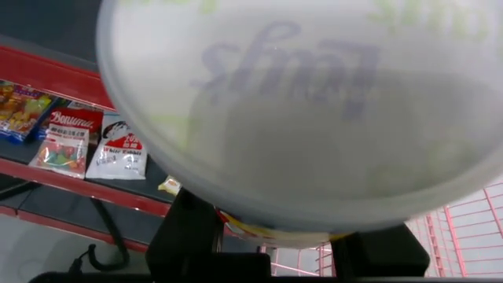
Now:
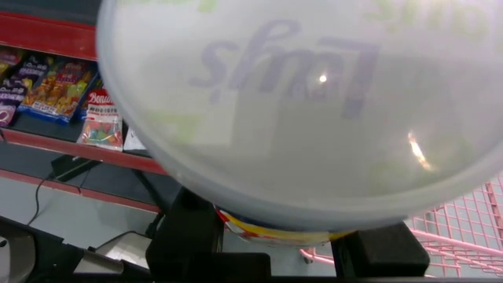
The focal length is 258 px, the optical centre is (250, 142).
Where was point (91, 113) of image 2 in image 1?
[52, 134]
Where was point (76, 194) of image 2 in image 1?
[11, 216]
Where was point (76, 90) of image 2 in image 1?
[37, 106]
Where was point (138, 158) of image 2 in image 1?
[101, 188]
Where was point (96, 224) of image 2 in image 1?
[31, 253]
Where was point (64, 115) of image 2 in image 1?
[17, 132]
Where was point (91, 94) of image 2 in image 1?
[55, 113]
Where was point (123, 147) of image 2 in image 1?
[85, 175]
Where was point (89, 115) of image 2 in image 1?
[49, 135]
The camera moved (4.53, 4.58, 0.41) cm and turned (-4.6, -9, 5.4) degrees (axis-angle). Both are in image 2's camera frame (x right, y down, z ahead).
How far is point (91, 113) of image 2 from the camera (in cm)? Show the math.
Same point in image 1: (52, 134)
Lens distortion: small
With the camera's turn undone = (52, 134) rotated by (4.6, 9, -5.4) degrees = (109, 130)
Disparity in x = 109 − 91 = 18 px
Pixels from centre = 109 − 250 = -141 px
Depth = (focal length × move right − pixels from centre × move ahead) / disparity = (258 × 4.53 − (-141) × 0.41) / 18 = (1168.74 − (-57.81)) / 18 = 1226.55 / 18 = 68.1 cm
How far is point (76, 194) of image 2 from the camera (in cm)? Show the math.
Same point in image 1: (11, 216)
Lens distortion: small
With the camera's turn undone = (11, 216) rotated by (4.6, 9, -5.4) degrees = (87, 204)
Disparity in x = 87 − 76 = 11 px
Pixels from centre = 87 − 250 = -163 px
Depth = (focal length × move right − pixels from centre × move ahead) / disparity = (258 × 4.53 − (-163) × 0.41) / 11 = (1168.74 − (-66.83)) / 11 = 1235.57 / 11 = 112.3 cm
